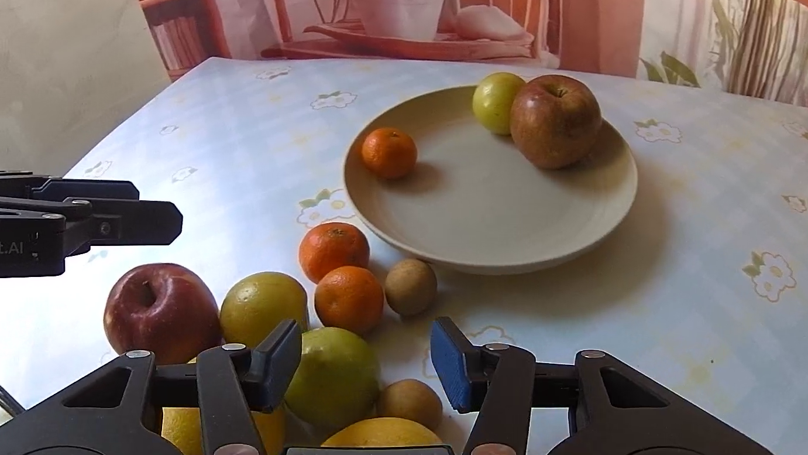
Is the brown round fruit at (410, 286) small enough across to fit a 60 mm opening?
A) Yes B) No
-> A)
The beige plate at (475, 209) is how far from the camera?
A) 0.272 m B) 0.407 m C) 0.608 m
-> A)
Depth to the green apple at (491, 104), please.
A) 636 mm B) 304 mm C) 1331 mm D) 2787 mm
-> B)
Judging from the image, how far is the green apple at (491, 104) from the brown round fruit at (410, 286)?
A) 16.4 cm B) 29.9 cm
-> A)
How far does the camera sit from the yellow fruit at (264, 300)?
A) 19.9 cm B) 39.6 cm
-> A)
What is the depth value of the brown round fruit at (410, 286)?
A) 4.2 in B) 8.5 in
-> B)
